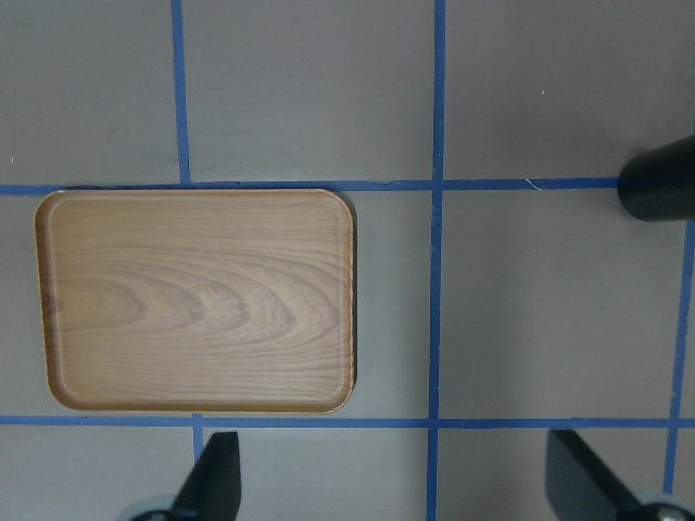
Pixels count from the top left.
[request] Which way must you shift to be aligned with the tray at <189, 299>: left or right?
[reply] Looks like left.
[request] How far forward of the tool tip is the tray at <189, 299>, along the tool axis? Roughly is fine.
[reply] 34 centimeters forward.
